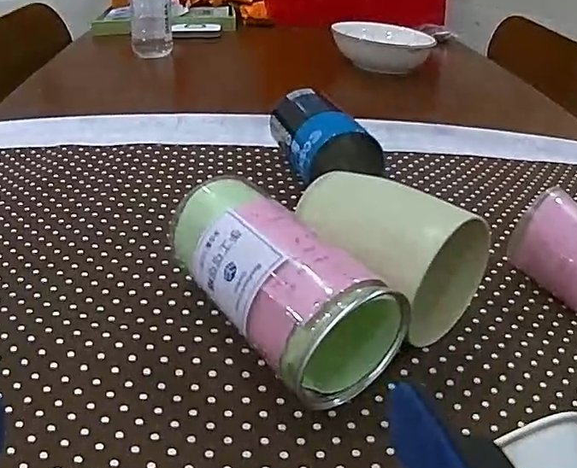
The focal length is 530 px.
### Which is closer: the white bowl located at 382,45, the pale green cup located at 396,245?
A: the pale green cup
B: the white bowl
A: the pale green cup

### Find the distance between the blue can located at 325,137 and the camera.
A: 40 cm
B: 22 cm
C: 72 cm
A: 40 cm

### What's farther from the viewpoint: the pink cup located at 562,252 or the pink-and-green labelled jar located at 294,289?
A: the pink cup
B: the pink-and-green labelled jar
A: the pink cup

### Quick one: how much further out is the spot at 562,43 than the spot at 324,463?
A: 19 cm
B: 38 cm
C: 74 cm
C: 74 cm

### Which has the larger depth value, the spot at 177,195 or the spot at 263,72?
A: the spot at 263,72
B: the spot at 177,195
A: the spot at 263,72

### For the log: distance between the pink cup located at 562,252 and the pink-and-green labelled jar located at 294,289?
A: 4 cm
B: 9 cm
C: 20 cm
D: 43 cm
C: 20 cm

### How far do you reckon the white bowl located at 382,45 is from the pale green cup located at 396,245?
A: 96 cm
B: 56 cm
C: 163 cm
B: 56 cm

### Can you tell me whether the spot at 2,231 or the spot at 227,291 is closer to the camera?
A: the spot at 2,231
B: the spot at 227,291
B: the spot at 227,291

